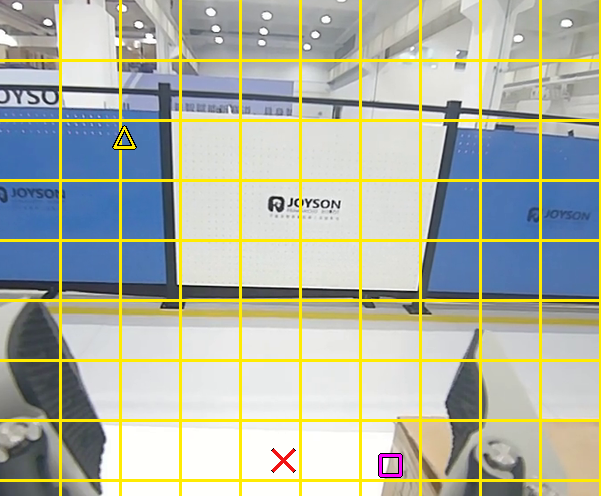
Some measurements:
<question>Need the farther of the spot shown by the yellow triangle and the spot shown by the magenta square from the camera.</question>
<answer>the spot shown by the yellow triangle</answer>
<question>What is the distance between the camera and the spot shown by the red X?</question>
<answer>1.5 ft</answer>
